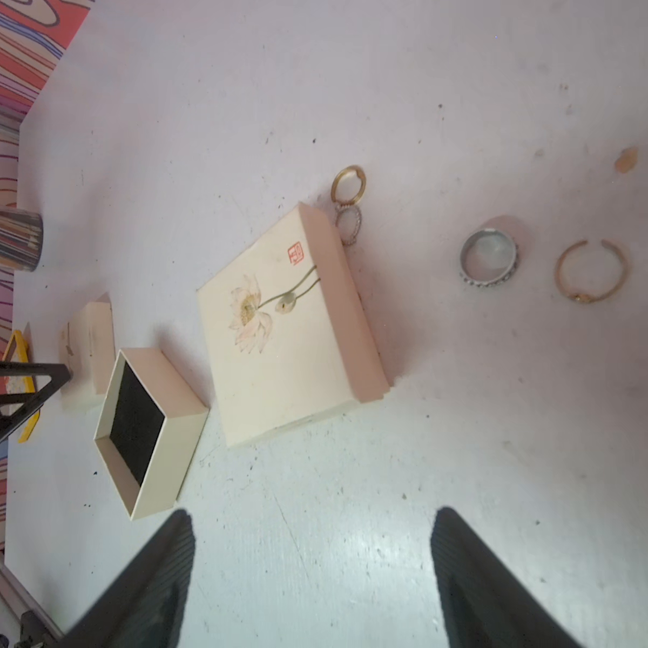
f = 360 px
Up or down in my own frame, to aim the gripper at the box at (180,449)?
down

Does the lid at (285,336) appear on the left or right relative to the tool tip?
left

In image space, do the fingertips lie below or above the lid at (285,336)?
below

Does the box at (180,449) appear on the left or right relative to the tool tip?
left

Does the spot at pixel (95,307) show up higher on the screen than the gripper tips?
yes

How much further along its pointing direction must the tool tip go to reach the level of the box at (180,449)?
approximately 13.2 cm

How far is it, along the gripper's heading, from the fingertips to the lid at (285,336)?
approximately 9.2 cm

